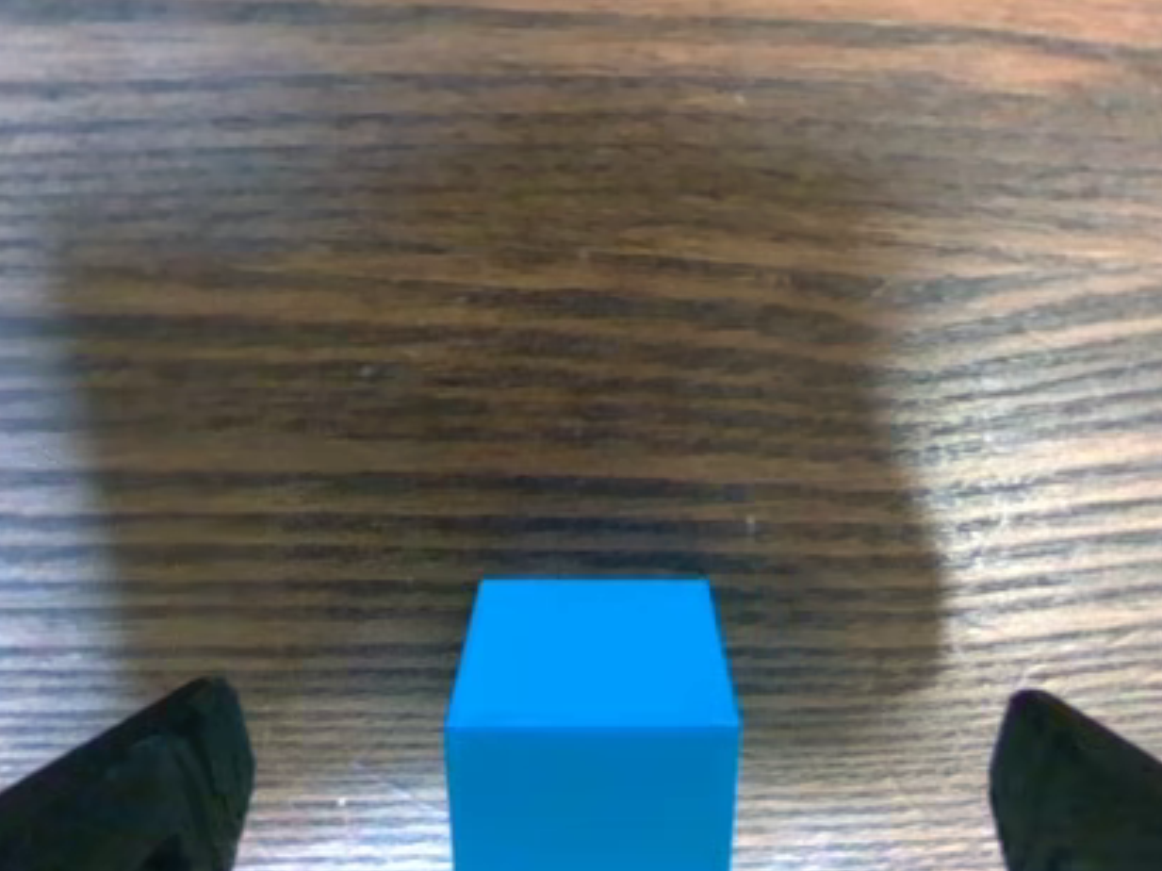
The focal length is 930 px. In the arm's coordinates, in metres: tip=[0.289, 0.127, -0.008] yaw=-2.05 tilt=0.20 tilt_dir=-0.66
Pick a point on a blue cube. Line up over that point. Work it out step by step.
Blue cube: pixel (595, 764)
Going straight down, the gripper lands at: (618, 738)
Gap right in the image: about -0.002 m
Gap up in the image: about 0.009 m (as if seen from straight overhead; perspective puts the point's pixel below the landing spot)
Image right, in the arm's axes = (cos(yaw), sin(yaw)) = (cos(-2.05), sin(-2.05)) = (-0.461, -0.887)
Image up, in the arm's axes = (-sin(yaw), cos(yaw)) = (0.887, -0.461)
Move = gap right * image right + gap up * image up = -0.002 * (-0.461, -0.887) + 0.009 * (0.887, -0.461) = (0.009, -0.002) m
Goal = tip + move = (0.289, 0.127) + (0.009, -0.002) = (0.298, 0.125) m
Length of the move = sqrt(0.009^2 + (-0.002)^2) = 0.009 m
Already lined up (within 0.02 m)? 0.009 < 0.02, so yes
